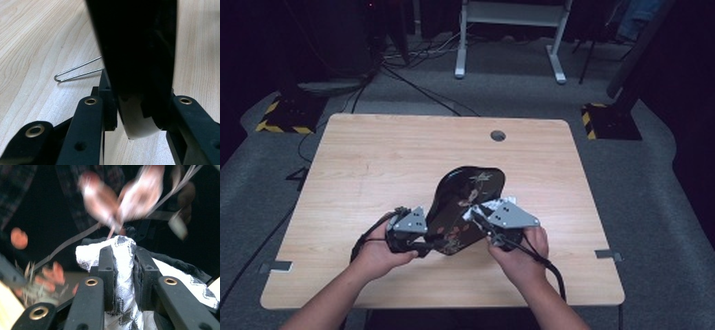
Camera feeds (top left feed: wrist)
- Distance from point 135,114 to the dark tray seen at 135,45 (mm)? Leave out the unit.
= 36
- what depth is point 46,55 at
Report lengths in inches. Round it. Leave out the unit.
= 8
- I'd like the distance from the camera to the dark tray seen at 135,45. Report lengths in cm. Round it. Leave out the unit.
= 5
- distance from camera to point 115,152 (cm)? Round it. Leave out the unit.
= 14
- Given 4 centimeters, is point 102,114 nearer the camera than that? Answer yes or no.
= no
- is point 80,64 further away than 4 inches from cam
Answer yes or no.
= yes
